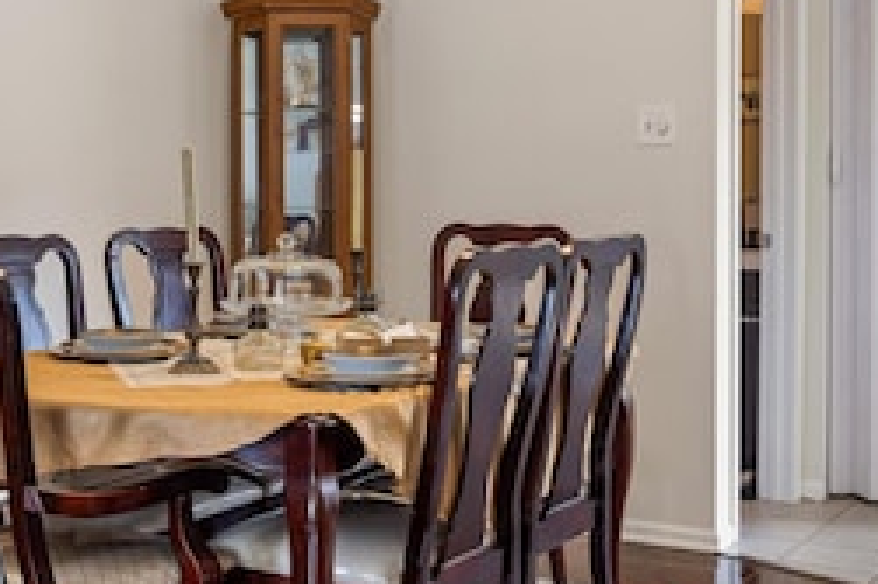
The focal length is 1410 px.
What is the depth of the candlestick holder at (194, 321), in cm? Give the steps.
Opposite edges: (190, 252), (208, 376)
True span ≈ 24.6 cm
Apparent span = √((208 - 190)² + (376 - 252)²) = 125 px
Depth = focal length · true span / apparent span = 1410 · 24.6 / 125 = 277.5 cm
